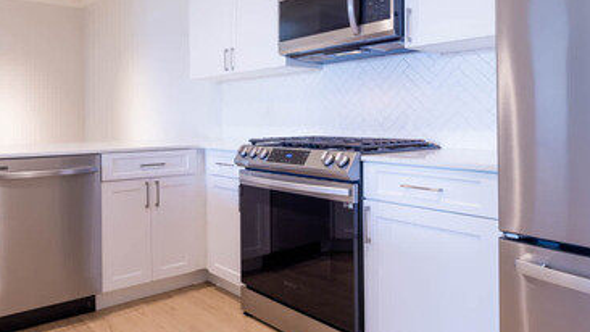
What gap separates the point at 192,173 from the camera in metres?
2.95

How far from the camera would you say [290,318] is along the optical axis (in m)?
2.38

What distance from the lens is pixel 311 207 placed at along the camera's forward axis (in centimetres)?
221

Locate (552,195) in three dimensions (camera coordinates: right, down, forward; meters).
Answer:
(0.64, 0.07, 1.34)

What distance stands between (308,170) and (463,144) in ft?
2.40

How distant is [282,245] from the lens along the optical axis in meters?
2.40

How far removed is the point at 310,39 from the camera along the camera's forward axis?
243cm

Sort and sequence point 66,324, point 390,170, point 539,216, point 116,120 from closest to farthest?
point 539,216, point 390,170, point 66,324, point 116,120

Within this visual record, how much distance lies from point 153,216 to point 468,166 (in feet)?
5.97

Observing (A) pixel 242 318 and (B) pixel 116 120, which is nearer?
(A) pixel 242 318

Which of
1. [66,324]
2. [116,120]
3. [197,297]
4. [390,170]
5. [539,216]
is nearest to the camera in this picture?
[539,216]

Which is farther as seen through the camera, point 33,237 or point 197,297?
point 197,297

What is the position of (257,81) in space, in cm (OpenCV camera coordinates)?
(-28, -60, 326)

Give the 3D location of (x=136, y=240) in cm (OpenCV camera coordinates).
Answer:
(-96, 45, 272)

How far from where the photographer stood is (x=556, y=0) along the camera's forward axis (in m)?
1.29

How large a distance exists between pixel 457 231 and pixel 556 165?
1.83ft

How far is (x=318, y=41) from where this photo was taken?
93.9 inches

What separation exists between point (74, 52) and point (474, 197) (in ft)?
16.7

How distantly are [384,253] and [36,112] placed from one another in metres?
4.70

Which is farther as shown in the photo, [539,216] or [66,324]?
[66,324]

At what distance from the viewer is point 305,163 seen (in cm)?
217

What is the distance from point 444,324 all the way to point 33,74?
505cm

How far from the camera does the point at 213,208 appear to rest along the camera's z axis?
2.95 meters
